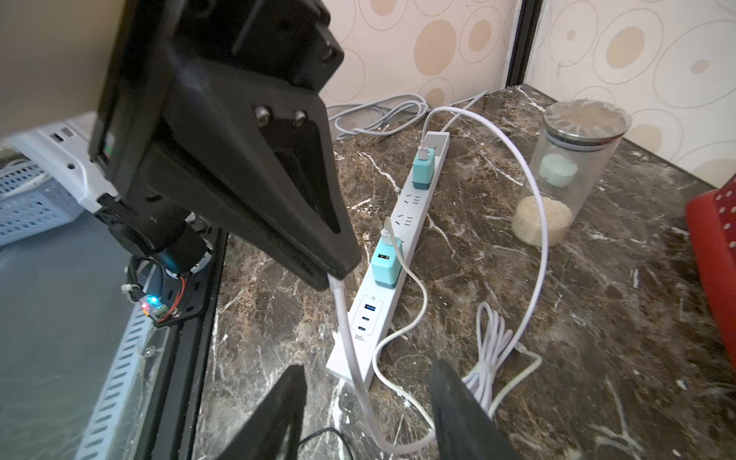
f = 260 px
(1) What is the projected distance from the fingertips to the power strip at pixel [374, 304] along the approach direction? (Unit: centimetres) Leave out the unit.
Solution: 16.5
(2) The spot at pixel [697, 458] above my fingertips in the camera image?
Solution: no
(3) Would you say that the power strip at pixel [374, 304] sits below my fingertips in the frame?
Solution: no
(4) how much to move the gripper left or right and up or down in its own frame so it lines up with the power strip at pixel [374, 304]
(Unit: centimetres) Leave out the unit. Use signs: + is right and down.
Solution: (+0.7, +11.6)
